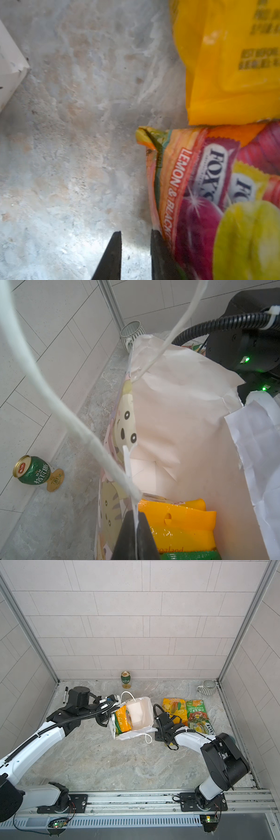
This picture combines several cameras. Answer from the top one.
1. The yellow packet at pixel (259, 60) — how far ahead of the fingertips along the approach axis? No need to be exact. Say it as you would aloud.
Nine millimetres.
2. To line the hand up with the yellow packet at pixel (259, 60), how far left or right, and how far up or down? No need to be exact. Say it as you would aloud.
Fifty-one millimetres to the right, then eighty-nine millimetres up.
